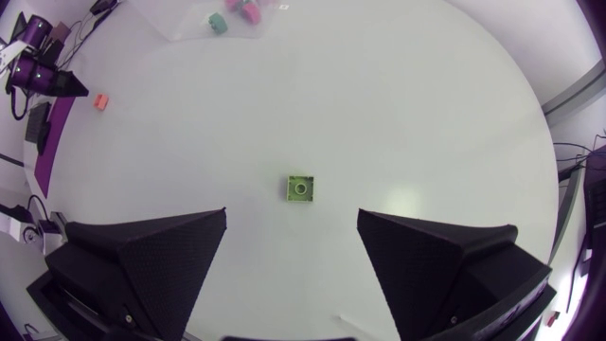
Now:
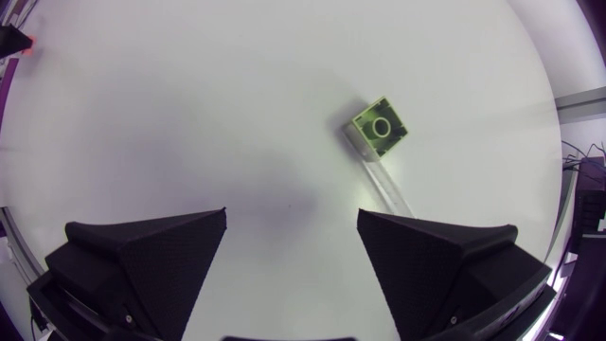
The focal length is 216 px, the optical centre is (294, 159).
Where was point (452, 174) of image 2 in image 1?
[415, 182]
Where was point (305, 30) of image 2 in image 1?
[313, 103]
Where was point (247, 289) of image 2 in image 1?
[281, 256]
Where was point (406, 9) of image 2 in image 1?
[380, 74]
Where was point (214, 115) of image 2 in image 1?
[265, 153]
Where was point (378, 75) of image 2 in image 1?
[357, 125]
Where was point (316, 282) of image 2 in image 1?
[324, 251]
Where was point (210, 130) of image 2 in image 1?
[263, 162]
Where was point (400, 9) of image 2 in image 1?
[375, 76]
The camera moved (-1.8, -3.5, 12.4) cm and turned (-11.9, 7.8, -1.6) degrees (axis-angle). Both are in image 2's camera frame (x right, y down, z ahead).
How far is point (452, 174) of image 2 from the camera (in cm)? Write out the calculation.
In image 1: (415, 182)
Lens distortion: too large to triangulate
Depth by eye ≈ 16.3 cm
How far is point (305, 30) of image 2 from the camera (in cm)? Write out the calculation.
In image 1: (313, 103)
Lens distortion: too large to triangulate
Depth by eye ≈ 15.5 cm
